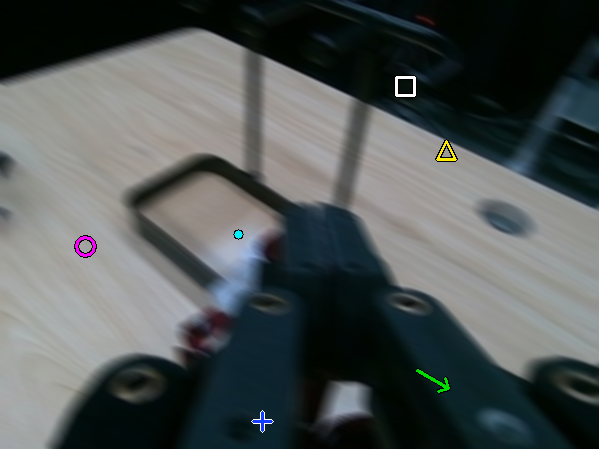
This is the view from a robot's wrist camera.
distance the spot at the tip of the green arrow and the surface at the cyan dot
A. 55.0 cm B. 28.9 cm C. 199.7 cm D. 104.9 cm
B
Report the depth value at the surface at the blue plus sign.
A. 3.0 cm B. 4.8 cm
B
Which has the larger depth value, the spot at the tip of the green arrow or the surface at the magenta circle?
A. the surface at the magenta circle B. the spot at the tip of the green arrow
A
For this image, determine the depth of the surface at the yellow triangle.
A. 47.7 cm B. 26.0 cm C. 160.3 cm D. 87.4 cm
A
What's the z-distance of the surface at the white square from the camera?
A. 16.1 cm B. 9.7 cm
A
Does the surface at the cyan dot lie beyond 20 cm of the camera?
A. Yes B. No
A
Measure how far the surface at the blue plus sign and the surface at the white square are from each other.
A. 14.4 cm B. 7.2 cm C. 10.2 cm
A
